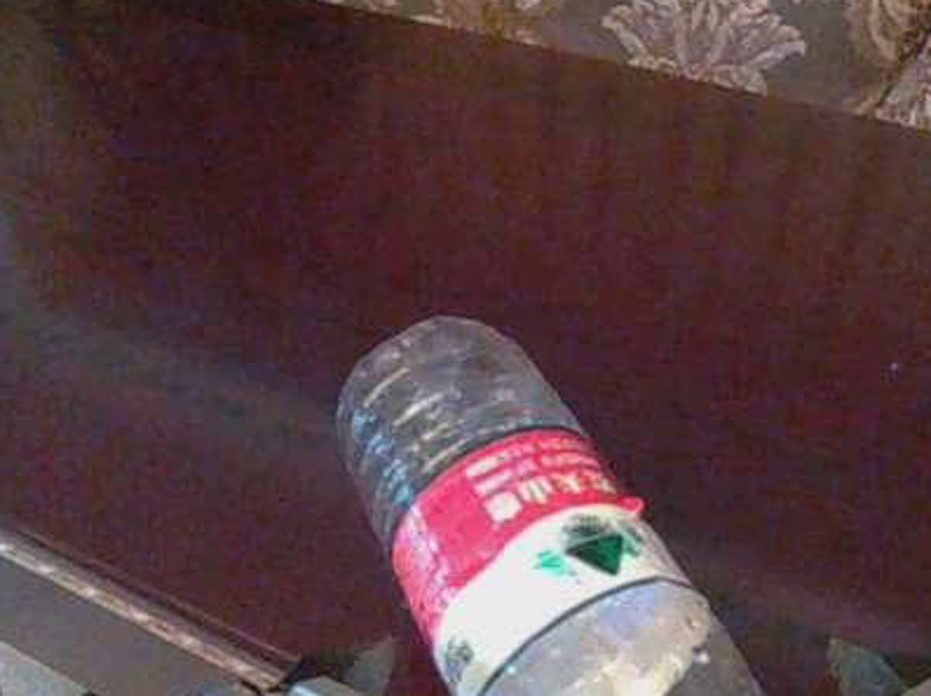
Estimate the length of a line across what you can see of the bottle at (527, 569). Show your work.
True size ≈ 6.0 cm
Opposite edges: (426, 634), (637, 499)
Size in pixels = √((637 − 426)² + (634 − 499)²) = 250 px
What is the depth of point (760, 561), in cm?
29.2
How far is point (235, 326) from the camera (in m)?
0.376
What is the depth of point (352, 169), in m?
0.470
